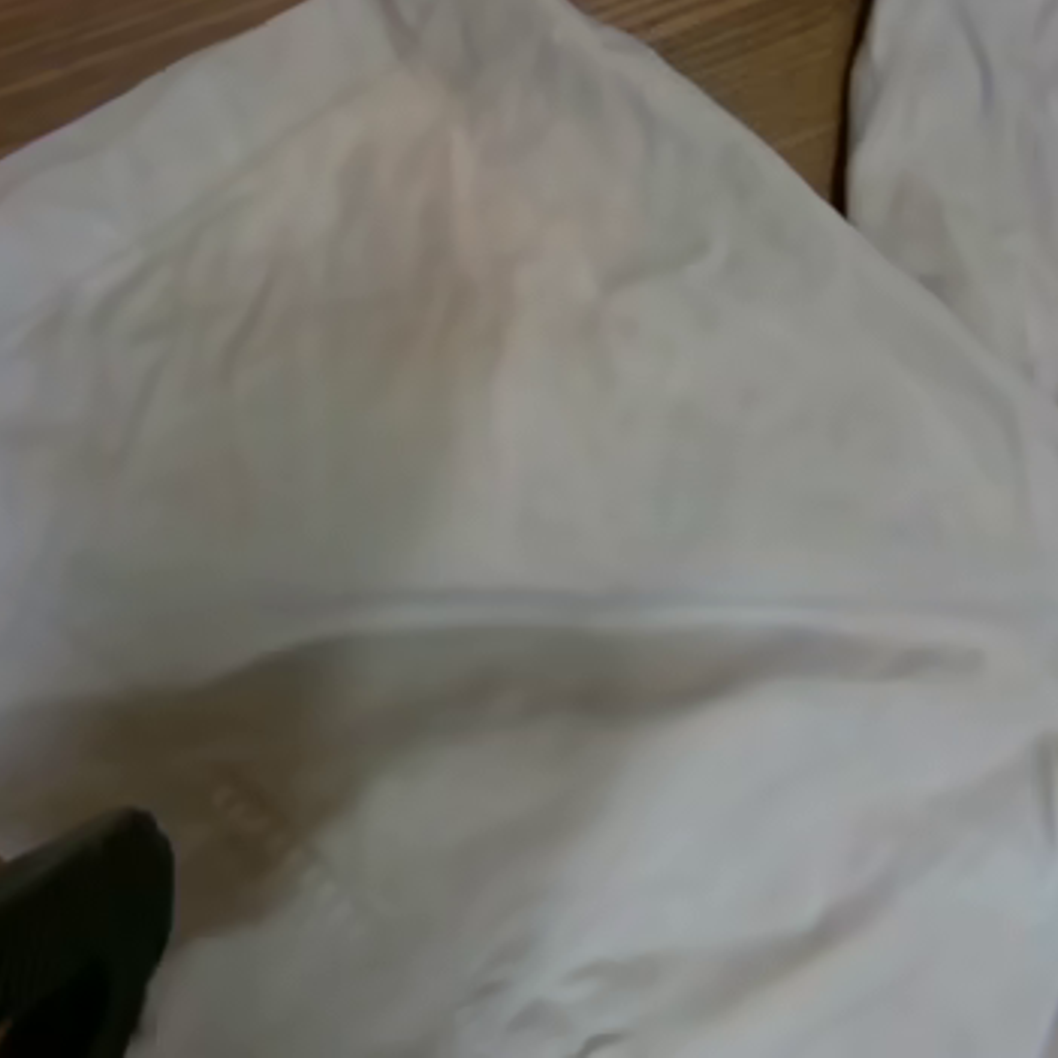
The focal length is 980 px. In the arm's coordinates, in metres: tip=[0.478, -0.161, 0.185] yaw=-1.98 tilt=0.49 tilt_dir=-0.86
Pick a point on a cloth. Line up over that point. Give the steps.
Cloth: pixel (583, 516)
Going straight down, the gripper lands at: (484, 625)
Error right in the image ≈ 0.029 m
Error up in the image ≈ 0.032 m
Image right, in the arm's axes = (cos(yaw), sin(yaw)) = (cos(-1.98), sin(-1.98)) = (-0.398, -0.917)
Image up, in the arm's axes = (-sin(yaw), cos(yaw)) = (0.917, -0.398)
Move = error right * image right + error up * image up = 0.029 * (-0.398, -0.917) + 0.032 * (0.917, -0.398) = (0.018, -0.039) m
Goal = tip + move = (0.478, -0.161) + (0.018, -0.039) = (0.496, -0.200) m
Distance to move = sqrt(0.018^2 + (-0.039)^2) = 0.043 m
Lined up to begin with (within 0.02 m)? 0.043 >= 0.02, so no
